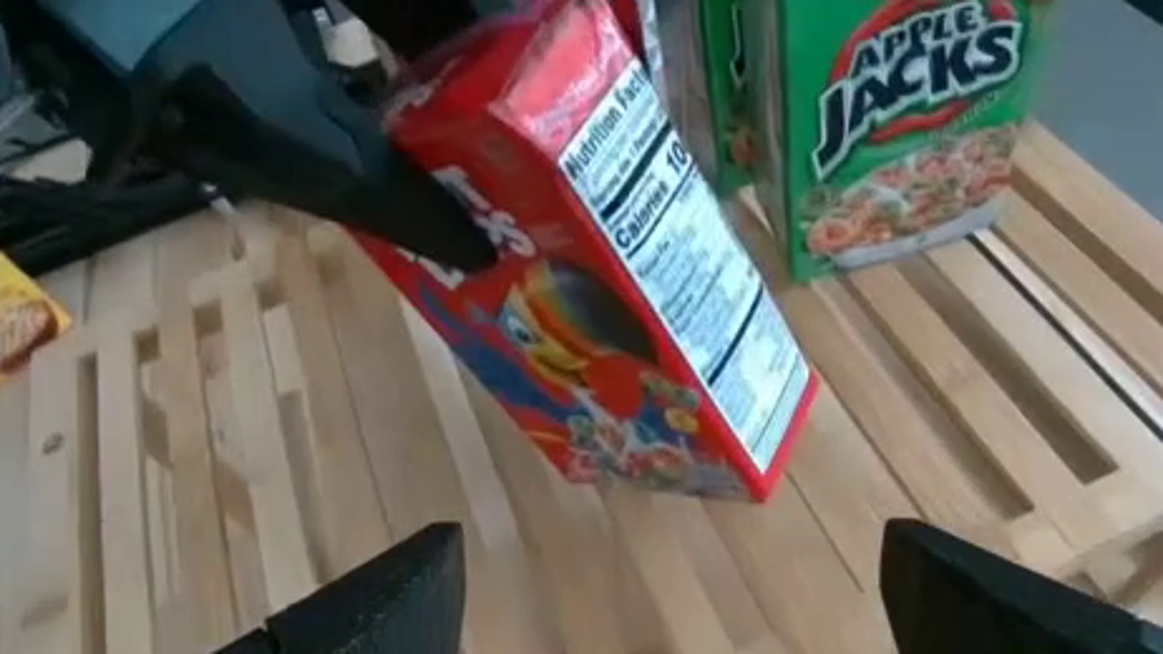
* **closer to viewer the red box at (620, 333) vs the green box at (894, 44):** the red box
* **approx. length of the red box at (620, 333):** 12.0cm
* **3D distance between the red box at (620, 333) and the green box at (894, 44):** 11.2cm
